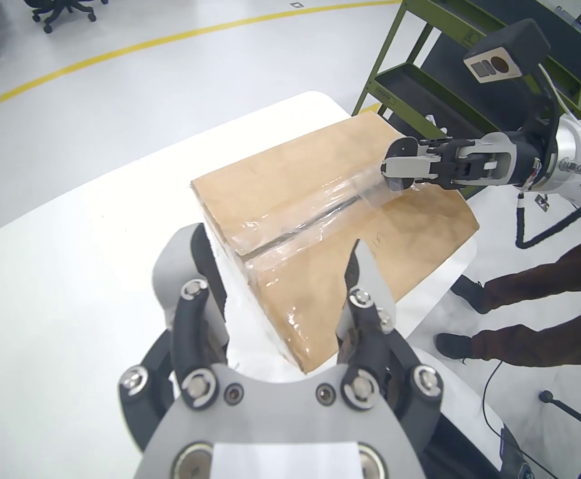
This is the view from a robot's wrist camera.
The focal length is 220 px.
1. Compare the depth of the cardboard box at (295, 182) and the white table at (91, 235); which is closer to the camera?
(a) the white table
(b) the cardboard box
b
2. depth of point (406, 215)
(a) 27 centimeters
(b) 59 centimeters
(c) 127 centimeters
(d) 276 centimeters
a
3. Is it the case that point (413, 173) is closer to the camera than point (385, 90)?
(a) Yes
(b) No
a
